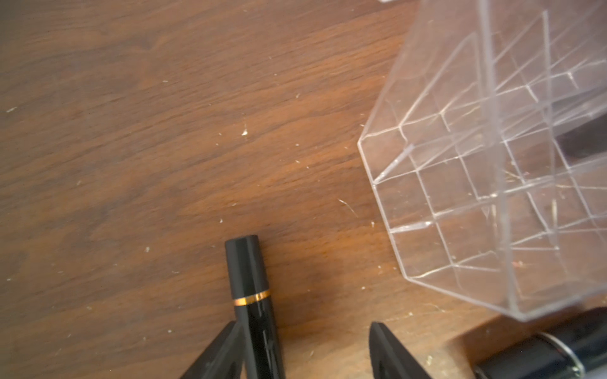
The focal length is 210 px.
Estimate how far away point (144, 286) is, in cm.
13.1
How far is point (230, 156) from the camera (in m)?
0.14
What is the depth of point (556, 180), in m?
0.13
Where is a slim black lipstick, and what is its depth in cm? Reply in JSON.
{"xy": [249, 286], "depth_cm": 11.2}
